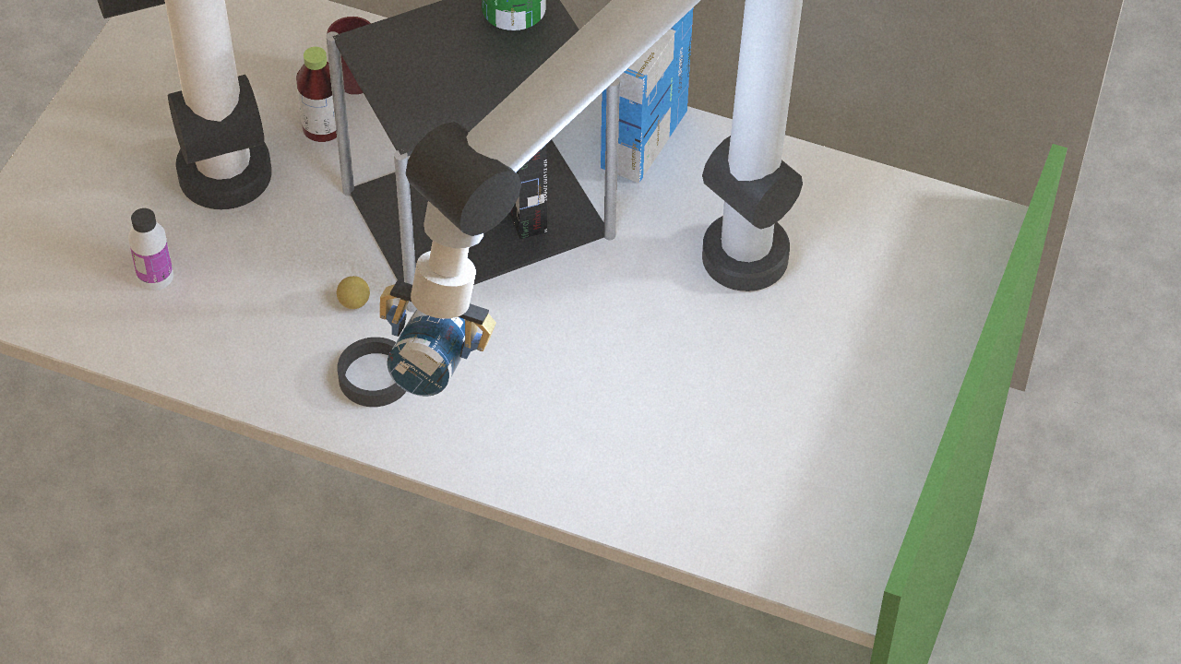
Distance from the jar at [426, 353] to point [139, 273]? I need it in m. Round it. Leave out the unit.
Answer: 0.6
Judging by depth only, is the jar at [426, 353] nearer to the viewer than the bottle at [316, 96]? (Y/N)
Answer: Y.
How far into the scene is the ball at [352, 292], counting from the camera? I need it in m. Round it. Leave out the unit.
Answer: 3.2
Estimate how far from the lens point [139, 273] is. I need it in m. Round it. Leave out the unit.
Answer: 3.2
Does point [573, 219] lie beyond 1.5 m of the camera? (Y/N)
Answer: Y.
